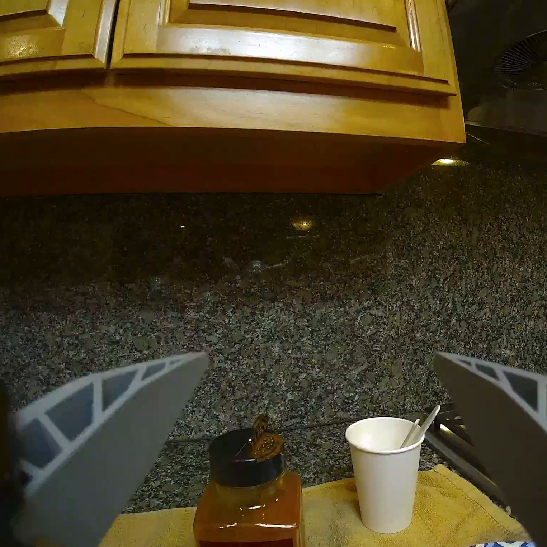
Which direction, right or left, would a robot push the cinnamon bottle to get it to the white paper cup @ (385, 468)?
right
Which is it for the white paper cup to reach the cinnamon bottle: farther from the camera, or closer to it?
closer
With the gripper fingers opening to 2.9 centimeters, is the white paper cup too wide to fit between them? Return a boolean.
true
